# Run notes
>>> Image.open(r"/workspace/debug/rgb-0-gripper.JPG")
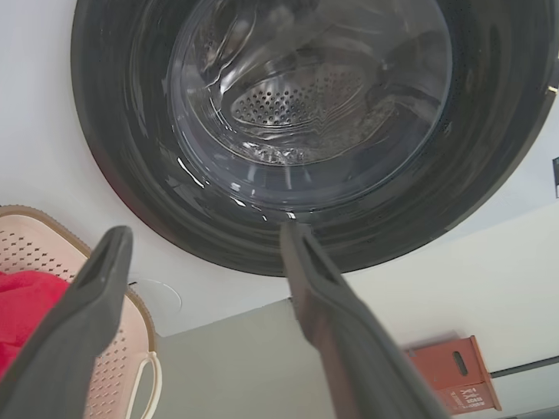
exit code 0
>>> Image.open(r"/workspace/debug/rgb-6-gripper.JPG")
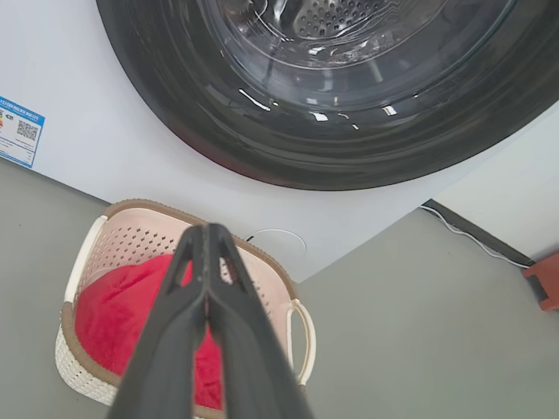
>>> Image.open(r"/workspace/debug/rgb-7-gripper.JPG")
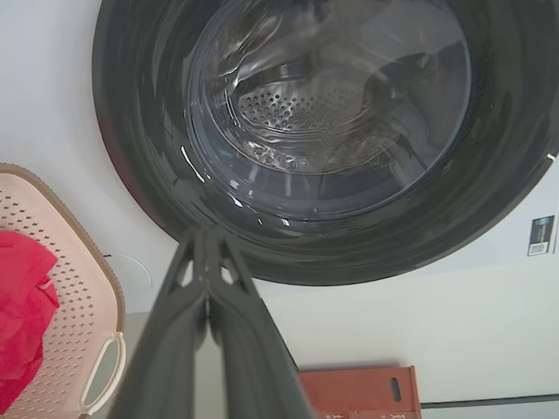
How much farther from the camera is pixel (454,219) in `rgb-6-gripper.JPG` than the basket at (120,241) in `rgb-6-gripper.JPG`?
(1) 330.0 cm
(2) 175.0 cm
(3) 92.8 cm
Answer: 3
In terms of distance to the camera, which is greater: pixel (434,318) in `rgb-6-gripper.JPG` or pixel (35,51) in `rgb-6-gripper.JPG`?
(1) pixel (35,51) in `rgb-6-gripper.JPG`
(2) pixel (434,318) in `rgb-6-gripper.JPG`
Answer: 2
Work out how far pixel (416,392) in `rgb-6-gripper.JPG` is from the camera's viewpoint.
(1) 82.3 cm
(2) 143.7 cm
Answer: 1
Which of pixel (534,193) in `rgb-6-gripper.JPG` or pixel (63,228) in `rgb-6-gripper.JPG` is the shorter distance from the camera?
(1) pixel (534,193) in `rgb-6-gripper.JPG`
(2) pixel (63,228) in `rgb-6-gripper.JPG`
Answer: 2
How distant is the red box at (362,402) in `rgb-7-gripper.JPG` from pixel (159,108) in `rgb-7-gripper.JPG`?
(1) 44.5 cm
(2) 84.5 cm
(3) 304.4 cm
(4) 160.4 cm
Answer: 4
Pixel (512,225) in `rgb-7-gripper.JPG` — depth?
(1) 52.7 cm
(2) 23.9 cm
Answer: 1
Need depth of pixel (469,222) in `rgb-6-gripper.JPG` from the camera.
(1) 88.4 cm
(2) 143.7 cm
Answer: 2
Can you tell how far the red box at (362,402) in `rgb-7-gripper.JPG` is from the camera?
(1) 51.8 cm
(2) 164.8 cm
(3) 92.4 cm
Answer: 2
